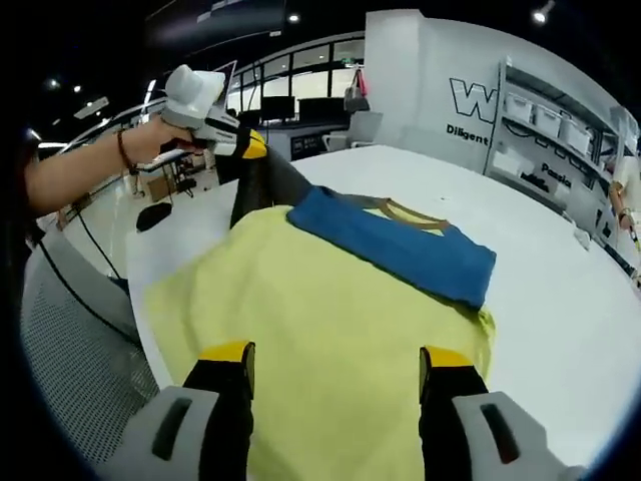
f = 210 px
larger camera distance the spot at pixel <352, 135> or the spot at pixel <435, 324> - The spot at pixel <352, 135>.
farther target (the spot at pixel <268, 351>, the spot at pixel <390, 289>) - The spot at pixel <390, 289>.
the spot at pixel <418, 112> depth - 201.4 cm.
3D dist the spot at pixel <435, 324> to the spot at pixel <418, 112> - 269.7 cm.
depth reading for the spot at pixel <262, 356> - 15.5 cm.
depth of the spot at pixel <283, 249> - 26.9 cm.
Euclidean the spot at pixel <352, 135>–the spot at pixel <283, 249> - 227.4 cm.
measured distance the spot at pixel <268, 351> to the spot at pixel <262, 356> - 0.7 cm.
